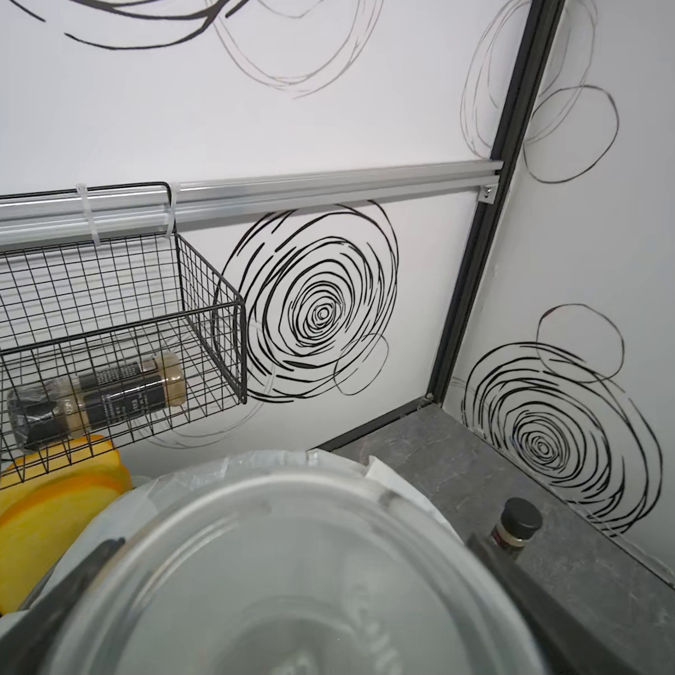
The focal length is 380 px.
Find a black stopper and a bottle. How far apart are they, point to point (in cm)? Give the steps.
Black stopper: pixel (519, 518), depth ≈ 44.8 cm
Bottle: pixel (66, 406), depth ≈ 24.1 cm
Difference in the image plane ≈ 44.5 cm
Depth difference = 44.8 − 24.1 = 20.7 cm
Total distance = √(difference in the image plane² + depth difference²) = √(44.5² + 20.7²) = 49.1 cm
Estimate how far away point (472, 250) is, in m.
0.659
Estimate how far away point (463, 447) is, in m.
0.678
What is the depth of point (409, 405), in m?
0.781
